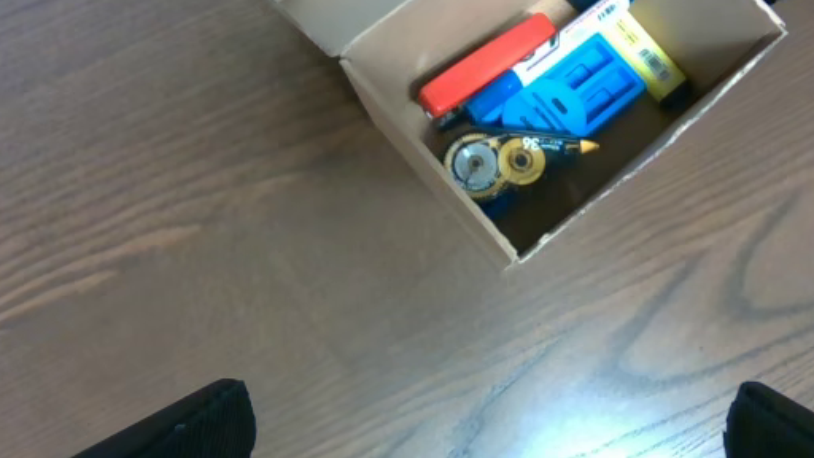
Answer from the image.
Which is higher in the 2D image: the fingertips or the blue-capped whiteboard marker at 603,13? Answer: In the 2D image, the blue-capped whiteboard marker at 603,13 appears higher than the fingertips.
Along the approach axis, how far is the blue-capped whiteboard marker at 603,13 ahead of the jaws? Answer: 29.9 cm in the pointing direction.
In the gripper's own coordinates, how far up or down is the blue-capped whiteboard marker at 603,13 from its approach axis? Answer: Go 4.9 cm up.
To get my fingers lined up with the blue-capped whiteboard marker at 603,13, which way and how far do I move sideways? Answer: Something like 7.8 cm to the right.
